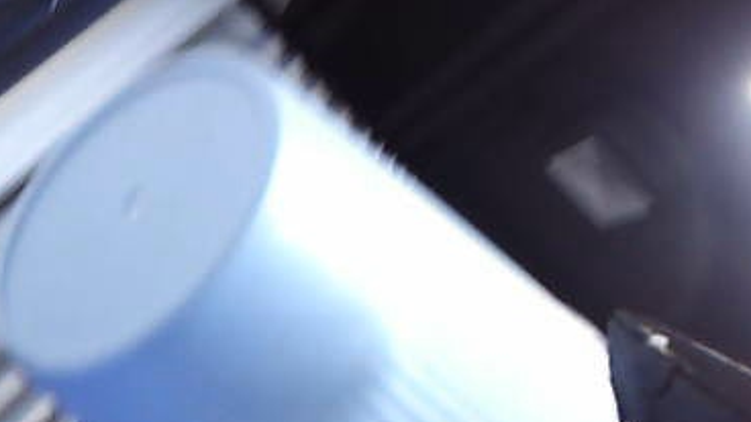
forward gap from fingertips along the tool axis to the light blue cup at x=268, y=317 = 1.1 centimetres.
